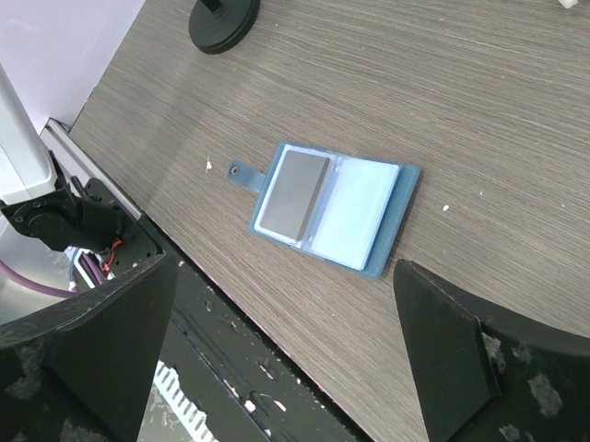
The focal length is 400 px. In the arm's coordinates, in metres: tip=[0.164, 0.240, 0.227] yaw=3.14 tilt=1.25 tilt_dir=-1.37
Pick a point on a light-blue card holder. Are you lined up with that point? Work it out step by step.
Light-blue card holder: at (334, 197)
Spot straight below the gripper: (418, 312)
Offset right in the picture ≈ -0.063 m
Offset up in the picture ≈ 0.106 m
Picture right, in the arm's axes = (cos(yaw), sin(yaw)) = (cos(3.14), sin(3.14)) = (-1.000, 0.002)
Picture up, in the arm's axes = (-sin(yaw), cos(yaw)) = (-0.002, -1.000)
Move = offset right × picture right + offset up × picture up = -0.063 × (-1.000, 0.002) + 0.106 × (-0.002, -1.000) = (0.063, -0.106) m
Goal = tip + move = (0.164, 0.240) + (0.063, -0.106) = (0.227, 0.134) m
Distance to move = √(0.063² + (-0.106)²) = 0.123 m
Lined up (within 0.02 m)? 0.123 ≥ 0.02, so no
